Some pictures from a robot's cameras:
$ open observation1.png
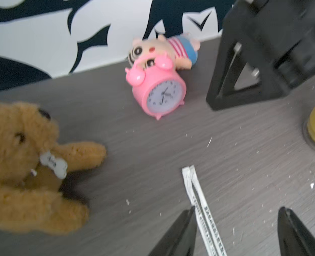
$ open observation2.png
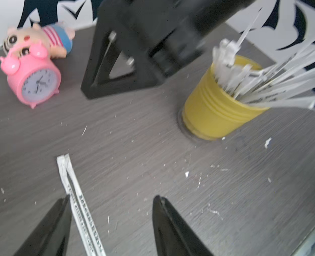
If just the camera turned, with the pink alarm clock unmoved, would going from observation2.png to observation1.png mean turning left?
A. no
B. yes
B
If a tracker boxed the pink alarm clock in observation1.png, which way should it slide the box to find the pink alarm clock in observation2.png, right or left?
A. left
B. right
A
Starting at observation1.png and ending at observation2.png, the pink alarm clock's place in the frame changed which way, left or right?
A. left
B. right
A
